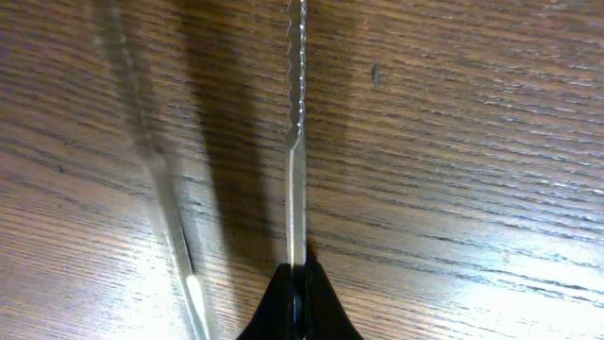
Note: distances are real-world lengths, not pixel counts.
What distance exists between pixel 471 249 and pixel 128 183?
0.107 meters

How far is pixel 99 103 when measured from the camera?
91mm

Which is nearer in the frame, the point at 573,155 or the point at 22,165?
the point at 573,155

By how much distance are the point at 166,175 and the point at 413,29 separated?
0.264 ft

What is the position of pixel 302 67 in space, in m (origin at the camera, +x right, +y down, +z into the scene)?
(0.000, -0.027, 0.079)

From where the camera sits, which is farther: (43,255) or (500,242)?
(43,255)

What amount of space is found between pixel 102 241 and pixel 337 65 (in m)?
0.100

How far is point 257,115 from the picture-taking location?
3.34 inches

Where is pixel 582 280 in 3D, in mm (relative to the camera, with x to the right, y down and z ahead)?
(79, 31, 85)

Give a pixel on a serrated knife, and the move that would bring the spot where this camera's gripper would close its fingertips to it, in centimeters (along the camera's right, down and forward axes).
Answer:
[296, 179], offset (-0.1, -3.1, -0.6)

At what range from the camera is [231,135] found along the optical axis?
88 millimetres

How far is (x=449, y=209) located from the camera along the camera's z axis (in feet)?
0.279

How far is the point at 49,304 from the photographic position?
0.123 meters

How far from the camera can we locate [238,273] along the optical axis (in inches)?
4.05

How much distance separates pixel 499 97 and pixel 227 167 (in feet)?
0.244

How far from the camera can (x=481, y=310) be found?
3.66 inches

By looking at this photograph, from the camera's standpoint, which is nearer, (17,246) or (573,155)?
(573,155)

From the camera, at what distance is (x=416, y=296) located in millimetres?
95
